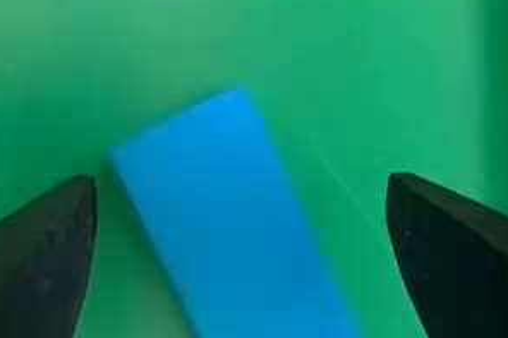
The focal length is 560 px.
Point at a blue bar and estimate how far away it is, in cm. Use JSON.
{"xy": [234, 242], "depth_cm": 10.4}
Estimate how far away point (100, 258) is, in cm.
11.1
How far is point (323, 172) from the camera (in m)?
0.125
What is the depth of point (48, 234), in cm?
7.9
